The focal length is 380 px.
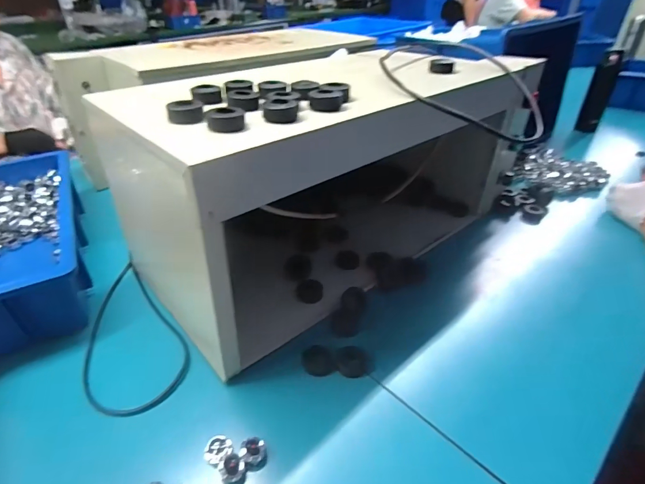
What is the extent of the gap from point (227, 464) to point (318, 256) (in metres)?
0.346

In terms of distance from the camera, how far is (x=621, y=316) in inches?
24.89

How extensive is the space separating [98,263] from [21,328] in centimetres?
27.1

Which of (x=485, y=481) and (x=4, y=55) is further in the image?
(x=4, y=55)

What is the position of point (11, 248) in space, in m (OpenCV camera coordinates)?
(-0.586, 0.013, 0.679)

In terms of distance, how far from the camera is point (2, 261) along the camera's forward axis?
649 millimetres

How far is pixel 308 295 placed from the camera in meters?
0.559

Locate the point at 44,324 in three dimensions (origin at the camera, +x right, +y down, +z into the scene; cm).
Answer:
(-36.8, 11.0, 47.9)

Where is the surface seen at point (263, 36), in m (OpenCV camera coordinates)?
(-0.167, -0.572, 1.049)

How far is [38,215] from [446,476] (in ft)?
2.724

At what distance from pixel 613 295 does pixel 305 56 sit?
766mm

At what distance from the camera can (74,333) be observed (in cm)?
51.3

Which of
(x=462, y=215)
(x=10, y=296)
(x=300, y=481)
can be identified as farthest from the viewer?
(x=462, y=215)

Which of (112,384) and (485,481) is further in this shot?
(112,384)

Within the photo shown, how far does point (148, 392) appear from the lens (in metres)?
0.448

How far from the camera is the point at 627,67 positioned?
1.843 meters

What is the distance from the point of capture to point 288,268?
0.602 meters

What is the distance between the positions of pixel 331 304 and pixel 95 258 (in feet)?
1.634

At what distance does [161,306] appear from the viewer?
0.564 meters

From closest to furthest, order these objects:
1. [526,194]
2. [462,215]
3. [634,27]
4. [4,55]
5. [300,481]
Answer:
1. [300,481]
2. [462,215]
3. [526,194]
4. [4,55]
5. [634,27]

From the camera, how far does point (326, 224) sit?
0.702 meters

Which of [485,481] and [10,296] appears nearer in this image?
[485,481]

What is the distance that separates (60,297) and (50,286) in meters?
0.021
